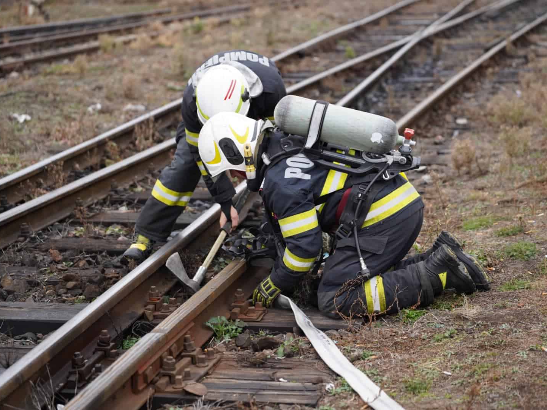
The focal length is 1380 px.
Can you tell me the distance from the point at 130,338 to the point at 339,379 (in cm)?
175

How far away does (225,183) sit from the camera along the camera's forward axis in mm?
10095

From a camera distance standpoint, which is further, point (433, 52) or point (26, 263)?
point (433, 52)

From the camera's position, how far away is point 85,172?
1500 cm

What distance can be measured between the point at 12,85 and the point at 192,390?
15.3m

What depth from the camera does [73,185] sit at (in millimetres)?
13014

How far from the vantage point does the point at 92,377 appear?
292 inches

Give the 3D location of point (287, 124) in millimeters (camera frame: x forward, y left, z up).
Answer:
(8890, -89, 520)

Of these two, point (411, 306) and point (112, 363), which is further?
point (411, 306)

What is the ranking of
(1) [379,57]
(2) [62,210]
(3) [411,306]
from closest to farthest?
(3) [411,306] → (2) [62,210] → (1) [379,57]

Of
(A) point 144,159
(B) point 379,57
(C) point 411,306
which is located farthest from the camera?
(B) point 379,57

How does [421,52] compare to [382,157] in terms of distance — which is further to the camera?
[421,52]

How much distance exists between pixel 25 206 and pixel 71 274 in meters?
2.09

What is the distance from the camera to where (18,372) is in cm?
668

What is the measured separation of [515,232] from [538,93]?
8619 millimetres

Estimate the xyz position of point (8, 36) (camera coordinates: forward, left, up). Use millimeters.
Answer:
(29251, 5601, 3567)

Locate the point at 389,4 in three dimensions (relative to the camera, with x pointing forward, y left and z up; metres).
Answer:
(37.83, -3.17, 5.50)

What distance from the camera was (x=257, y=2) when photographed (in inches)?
1593

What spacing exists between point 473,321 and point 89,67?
1717 cm

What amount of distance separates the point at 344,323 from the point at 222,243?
84.6 inches

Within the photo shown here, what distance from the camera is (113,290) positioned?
8714 millimetres

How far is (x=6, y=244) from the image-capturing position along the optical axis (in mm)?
11257

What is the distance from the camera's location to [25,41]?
92.5 ft
